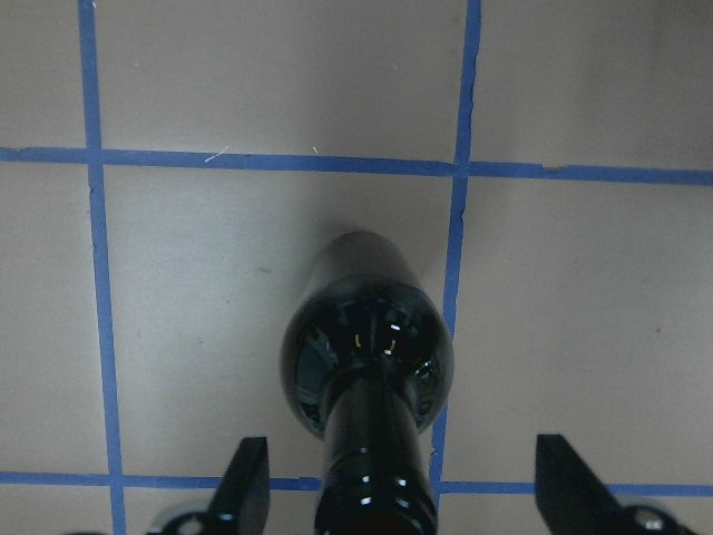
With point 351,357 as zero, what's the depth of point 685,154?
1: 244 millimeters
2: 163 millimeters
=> 2
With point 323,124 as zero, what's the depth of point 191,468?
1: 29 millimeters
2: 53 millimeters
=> 2
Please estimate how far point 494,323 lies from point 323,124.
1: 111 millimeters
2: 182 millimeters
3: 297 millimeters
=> 2
